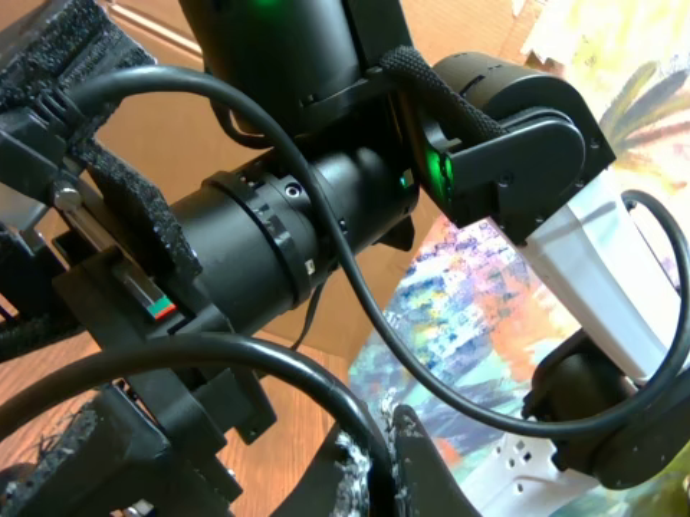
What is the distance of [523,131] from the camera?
16.8 cm

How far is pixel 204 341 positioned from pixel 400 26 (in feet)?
0.460

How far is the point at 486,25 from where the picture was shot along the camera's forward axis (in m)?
0.722

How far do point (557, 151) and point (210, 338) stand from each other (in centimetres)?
15.1

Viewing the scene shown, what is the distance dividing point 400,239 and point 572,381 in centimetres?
20.8

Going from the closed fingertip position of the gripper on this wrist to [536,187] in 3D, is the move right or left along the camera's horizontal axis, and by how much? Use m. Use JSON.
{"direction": "right", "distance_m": 0.070}

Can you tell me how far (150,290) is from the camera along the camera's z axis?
5.24 inches

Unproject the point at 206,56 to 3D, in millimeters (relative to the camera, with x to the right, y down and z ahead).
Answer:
(-48, -70, 166)

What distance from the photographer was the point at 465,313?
0.966 metres

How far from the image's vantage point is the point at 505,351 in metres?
1.010

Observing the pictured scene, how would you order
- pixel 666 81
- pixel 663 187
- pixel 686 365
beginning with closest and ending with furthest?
pixel 686 365 → pixel 666 81 → pixel 663 187

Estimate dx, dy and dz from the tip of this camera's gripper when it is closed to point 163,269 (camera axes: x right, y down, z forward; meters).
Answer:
(-0.059, -0.031, 0.044)

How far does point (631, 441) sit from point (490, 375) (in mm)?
775

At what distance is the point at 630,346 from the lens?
0.896 feet

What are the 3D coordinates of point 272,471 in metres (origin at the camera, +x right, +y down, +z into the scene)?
(-0.101, 0.300, 0.665)

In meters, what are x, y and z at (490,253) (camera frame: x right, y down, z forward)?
(0.291, -0.010, 0.909)

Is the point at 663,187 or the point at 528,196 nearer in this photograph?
the point at 528,196

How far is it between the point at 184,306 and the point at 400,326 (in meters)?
0.870

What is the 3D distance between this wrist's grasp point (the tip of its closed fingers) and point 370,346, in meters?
0.910

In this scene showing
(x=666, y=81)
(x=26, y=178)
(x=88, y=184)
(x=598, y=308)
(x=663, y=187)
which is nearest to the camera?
(x=26, y=178)

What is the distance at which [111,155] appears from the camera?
0.383 ft

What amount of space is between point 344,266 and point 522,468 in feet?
0.885

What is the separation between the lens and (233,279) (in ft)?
0.515

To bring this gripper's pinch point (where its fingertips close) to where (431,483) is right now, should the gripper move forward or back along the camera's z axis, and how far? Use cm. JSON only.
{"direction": "back", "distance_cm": 3.5}

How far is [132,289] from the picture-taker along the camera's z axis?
0.133m

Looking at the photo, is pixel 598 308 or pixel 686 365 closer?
pixel 598 308

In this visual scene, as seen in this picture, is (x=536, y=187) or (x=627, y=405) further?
(x=627, y=405)
